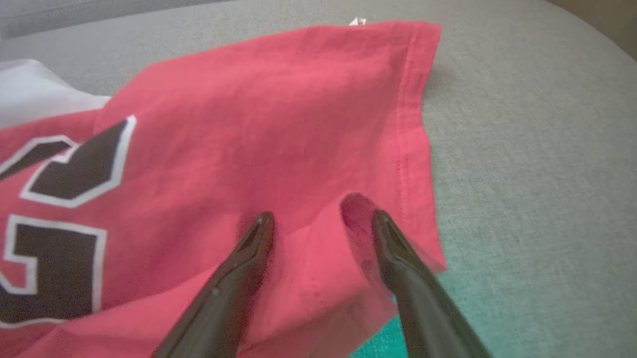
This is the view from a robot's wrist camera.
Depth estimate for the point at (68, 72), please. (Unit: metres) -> 0.184 meters
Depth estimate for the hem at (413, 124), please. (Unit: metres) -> 0.151 meters
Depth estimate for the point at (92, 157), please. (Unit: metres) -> 0.080 meters
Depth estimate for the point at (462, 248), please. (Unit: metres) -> 0.123 meters
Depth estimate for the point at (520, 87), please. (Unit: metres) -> 0.177 meters
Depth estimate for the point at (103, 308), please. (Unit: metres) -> 0.087 meters
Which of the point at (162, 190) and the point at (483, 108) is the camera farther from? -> the point at (483, 108)
